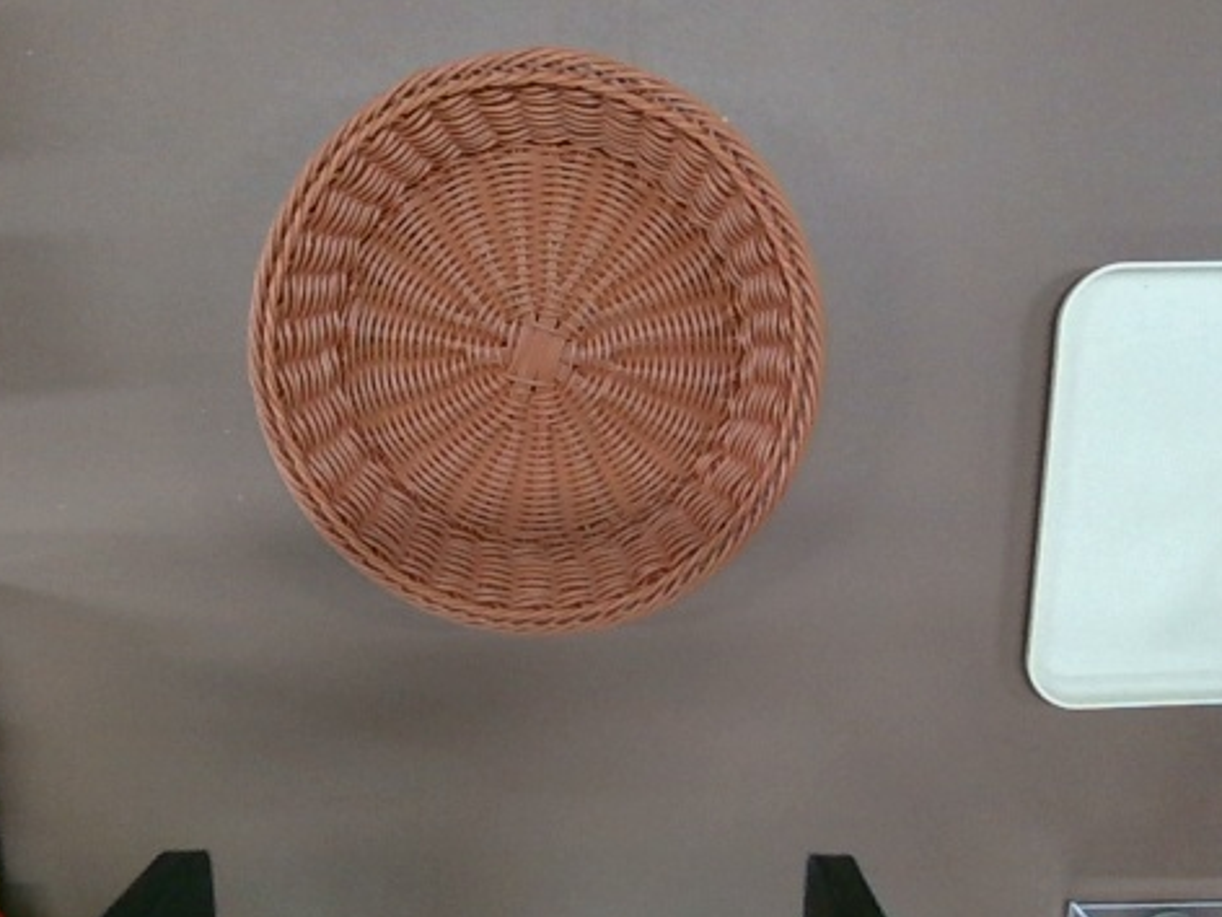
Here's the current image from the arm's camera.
| the basket at (537, 301) est. width | 0.288 meters |
| distance from the tray at (1202, 376) to the basket at (537, 301) | 0.385 meters |
